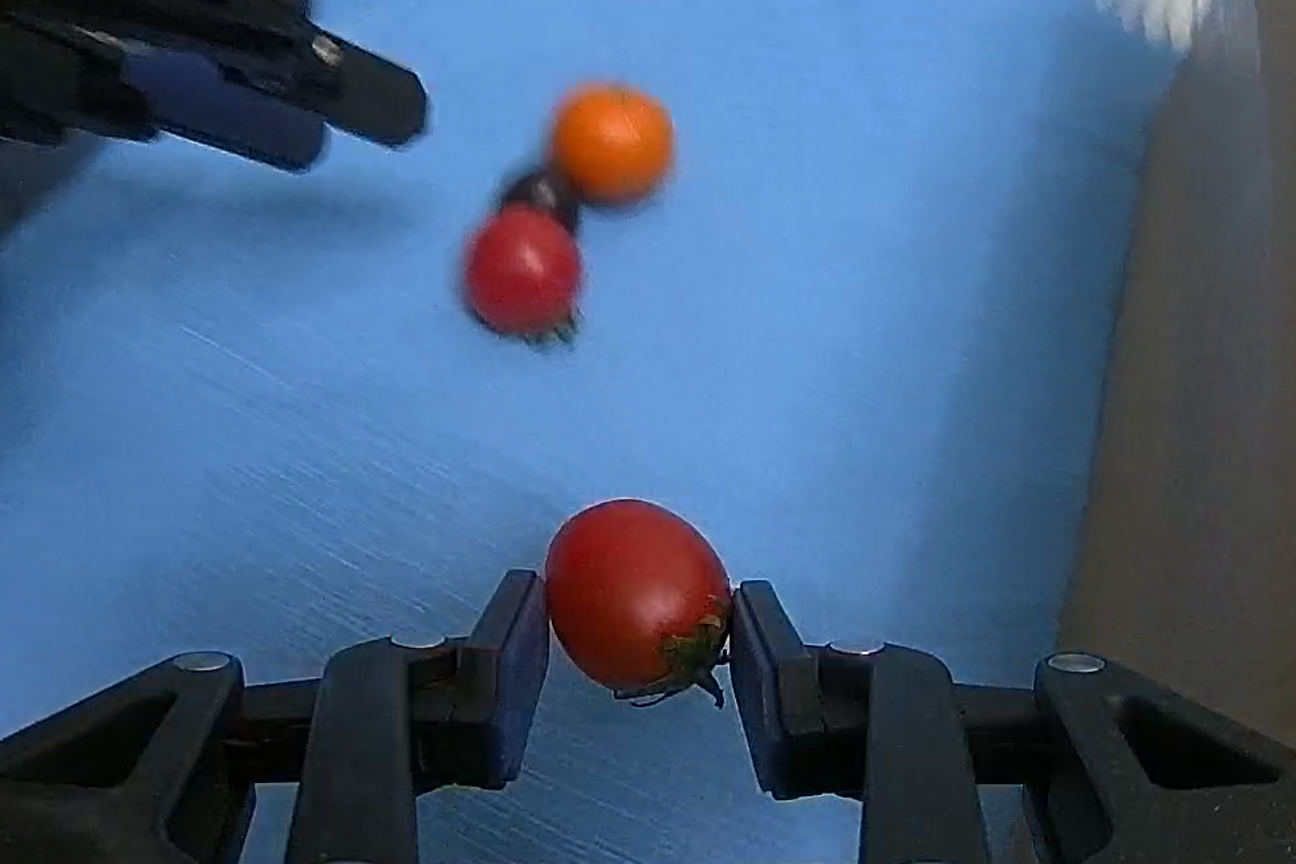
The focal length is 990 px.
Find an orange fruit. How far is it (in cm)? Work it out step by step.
Pixel: (609, 138)
Edge pixels: (549, 144), (673, 144)
Apparent span = 673 - 549 = 124 px
Real span ≈ 3.7 cm
Depth = focal length · real span / apparent span = 990 · 3.7 / 124 = 29.5 cm
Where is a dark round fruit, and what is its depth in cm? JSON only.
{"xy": [543, 186], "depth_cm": 27.6}
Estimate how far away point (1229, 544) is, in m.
0.147
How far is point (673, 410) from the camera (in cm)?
25.4
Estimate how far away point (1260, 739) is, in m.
0.070
